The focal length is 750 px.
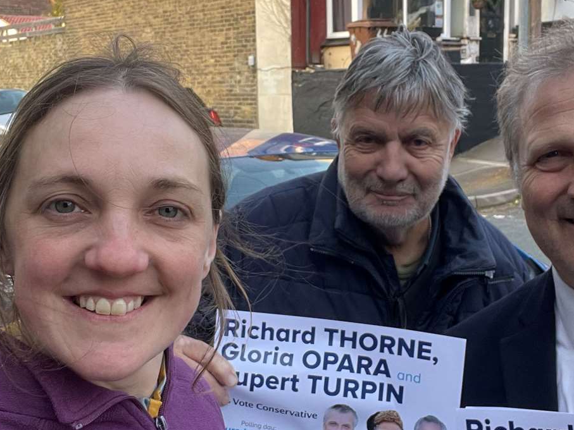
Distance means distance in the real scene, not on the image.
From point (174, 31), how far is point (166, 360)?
17.9 m

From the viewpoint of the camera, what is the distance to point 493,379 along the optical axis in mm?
1988

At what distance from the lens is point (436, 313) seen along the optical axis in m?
2.42

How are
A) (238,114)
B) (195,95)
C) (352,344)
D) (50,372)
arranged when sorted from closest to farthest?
(50,372)
(195,95)
(352,344)
(238,114)

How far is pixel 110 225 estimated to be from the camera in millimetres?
1324

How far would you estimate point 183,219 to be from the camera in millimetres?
1448

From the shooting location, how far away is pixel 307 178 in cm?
282

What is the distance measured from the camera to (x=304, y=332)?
2435 mm

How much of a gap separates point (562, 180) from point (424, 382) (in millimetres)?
765

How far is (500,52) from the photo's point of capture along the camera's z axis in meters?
19.5

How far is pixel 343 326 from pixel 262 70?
14478 millimetres

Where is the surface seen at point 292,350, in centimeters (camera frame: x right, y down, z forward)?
(2, 44, 244)

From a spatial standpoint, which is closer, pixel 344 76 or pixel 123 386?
pixel 123 386

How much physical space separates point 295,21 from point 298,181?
14.4m

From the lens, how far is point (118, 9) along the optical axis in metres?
20.7

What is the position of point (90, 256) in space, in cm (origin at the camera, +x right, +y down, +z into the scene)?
(-34, 7, 131)

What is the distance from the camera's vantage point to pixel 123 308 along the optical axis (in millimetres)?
1348

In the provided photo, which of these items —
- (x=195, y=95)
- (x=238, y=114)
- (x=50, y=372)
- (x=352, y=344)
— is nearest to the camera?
(x=50, y=372)

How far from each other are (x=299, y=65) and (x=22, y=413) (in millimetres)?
15959

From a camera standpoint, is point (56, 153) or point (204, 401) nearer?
point (56, 153)

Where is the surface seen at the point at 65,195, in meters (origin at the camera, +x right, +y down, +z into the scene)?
(-0.38, -0.03, 1.31)

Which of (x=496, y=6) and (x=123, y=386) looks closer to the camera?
(x=123, y=386)

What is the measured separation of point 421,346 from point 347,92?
2.99 feet
